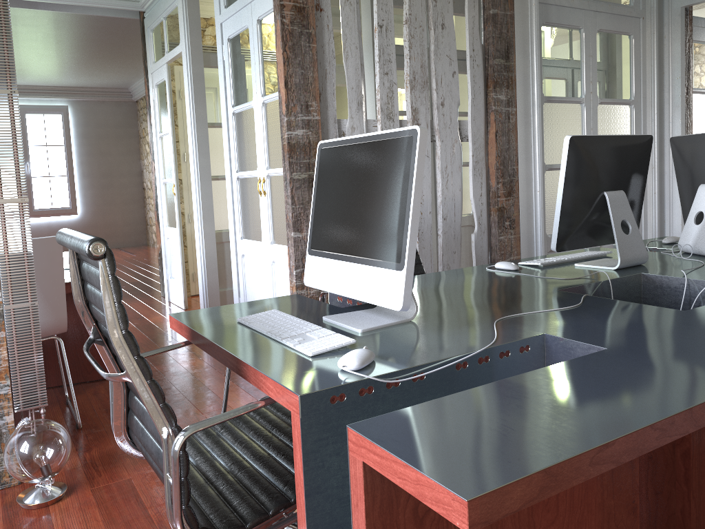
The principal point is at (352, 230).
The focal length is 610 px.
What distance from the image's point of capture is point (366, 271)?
148 centimetres

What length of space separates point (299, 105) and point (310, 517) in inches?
79.2

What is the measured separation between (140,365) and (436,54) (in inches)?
100

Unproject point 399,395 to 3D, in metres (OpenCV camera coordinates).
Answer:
(0.09, 0.32, 1.18)

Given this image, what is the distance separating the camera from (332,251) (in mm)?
1633

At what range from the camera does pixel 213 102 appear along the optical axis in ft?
16.4

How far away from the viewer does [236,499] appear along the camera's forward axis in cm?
130

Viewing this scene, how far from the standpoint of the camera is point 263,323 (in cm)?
158

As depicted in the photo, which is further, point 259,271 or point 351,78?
point 259,271

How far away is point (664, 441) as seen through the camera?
90 cm

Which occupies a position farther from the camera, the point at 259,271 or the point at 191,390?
the point at 259,271

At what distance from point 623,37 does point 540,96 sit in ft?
3.31

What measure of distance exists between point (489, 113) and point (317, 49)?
1.12 m

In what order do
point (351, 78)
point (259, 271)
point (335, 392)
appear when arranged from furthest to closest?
1. point (259, 271)
2. point (351, 78)
3. point (335, 392)

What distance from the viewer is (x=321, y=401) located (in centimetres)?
109

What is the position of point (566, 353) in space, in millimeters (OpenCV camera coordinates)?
(471, 269, 1339)

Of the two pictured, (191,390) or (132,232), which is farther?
(132,232)

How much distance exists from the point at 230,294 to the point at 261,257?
4.64 feet

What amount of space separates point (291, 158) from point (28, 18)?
537 centimetres

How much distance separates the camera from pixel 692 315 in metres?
1.48

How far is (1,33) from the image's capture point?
2216mm

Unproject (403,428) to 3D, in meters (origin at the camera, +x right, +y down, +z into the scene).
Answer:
(0.08, 0.29, 0.90)

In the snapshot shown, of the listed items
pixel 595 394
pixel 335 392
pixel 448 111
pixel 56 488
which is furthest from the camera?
pixel 448 111
